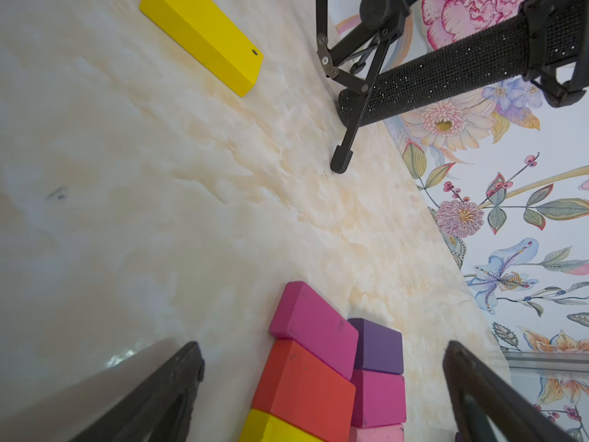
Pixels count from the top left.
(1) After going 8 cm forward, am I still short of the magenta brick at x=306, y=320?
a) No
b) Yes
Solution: a)
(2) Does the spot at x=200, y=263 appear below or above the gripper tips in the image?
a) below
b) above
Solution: b)
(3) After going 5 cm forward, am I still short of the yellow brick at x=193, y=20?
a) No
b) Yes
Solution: b)
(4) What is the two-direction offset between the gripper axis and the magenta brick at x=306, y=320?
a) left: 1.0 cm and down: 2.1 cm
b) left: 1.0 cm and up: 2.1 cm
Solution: a)
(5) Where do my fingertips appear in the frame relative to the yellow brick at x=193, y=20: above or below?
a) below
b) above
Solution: a)
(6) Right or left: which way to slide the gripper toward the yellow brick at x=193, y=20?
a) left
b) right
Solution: a)
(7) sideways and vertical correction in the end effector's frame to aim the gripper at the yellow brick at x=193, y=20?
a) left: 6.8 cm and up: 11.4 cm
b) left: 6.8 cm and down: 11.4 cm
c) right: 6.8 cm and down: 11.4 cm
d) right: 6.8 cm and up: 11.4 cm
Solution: a)
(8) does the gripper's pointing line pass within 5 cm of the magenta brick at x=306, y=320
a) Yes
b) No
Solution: a)
